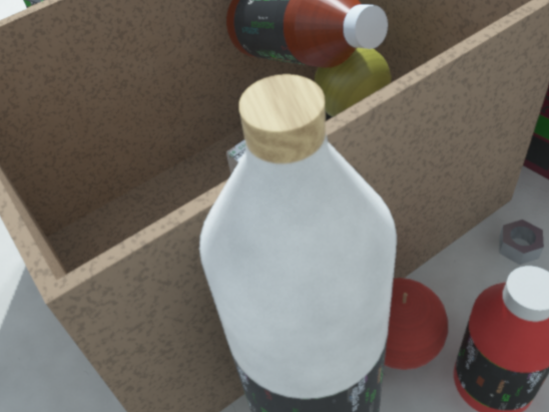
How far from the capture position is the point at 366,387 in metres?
0.318

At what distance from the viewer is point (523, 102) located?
450 mm

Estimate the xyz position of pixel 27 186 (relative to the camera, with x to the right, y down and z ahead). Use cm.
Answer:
(-22.4, -1.7, 53.2)

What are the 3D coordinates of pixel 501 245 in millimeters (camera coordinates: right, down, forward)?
(195, 34, 520)

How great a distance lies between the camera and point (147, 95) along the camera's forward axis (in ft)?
1.811

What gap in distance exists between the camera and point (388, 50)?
581 millimetres

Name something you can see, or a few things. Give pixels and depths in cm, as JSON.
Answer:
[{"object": "nut", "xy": [524, 234], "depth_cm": 52.7}, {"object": "bottle", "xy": [511, 343], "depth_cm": 36.7}]

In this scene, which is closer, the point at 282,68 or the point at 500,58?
the point at 500,58

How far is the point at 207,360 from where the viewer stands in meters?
0.398

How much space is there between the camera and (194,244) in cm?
31.3

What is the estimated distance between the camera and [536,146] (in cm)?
55.9

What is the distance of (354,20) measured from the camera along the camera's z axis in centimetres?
41.8

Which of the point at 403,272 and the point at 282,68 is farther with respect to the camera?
the point at 282,68

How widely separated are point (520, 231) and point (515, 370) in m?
0.181

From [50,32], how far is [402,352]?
14.15 inches

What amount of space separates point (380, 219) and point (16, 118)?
0.356 m

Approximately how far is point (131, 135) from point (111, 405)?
247mm
